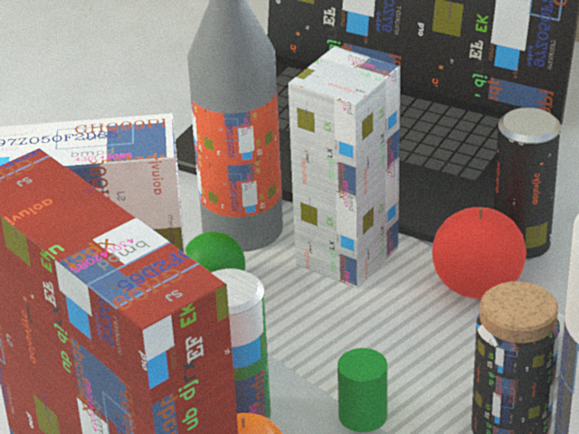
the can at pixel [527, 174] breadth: 5 cm
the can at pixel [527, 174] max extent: 11 cm
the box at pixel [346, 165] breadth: 10 cm
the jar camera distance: 110 cm
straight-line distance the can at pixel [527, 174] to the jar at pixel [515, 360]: 25 cm
